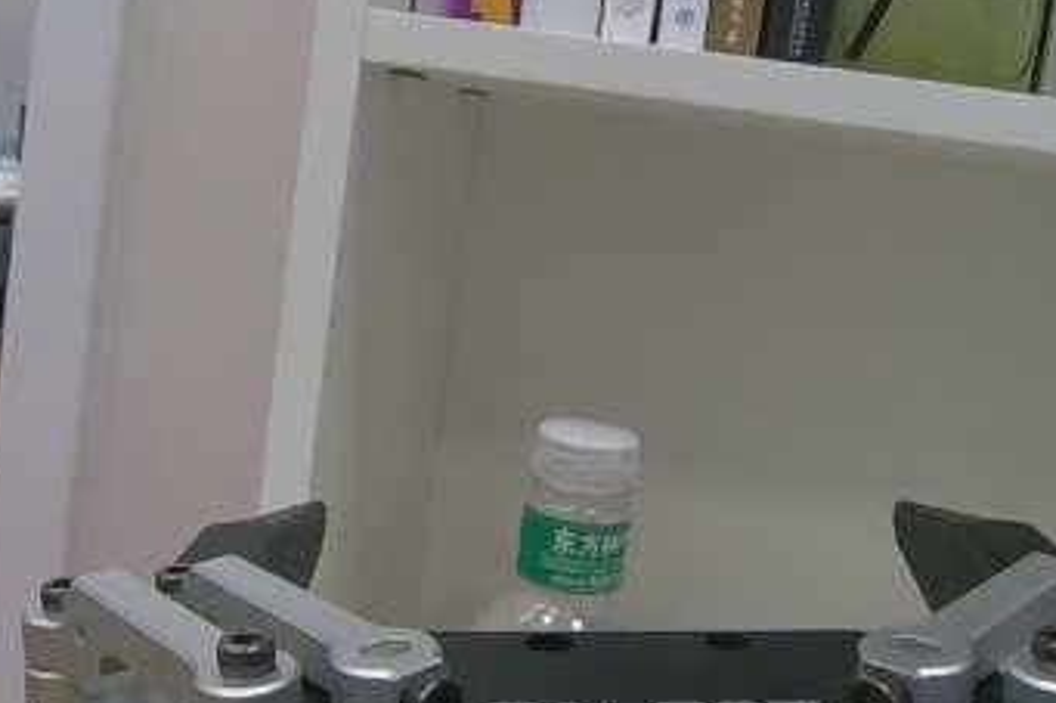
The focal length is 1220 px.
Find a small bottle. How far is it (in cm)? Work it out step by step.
Location: (583, 462)
Opposite edges: (522, 519), (625, 552)
Size in the image = √((625 − 522)² + (552 − 519)²) = 108 px
Real size ≈ 4.0 cm
Depth = focal length × real size ÷ size in the image = 1220 × 4.0 ÷ 108 = 45.2 cm
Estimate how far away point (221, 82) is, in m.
0.682
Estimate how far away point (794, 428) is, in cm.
64.6
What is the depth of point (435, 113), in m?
0.546
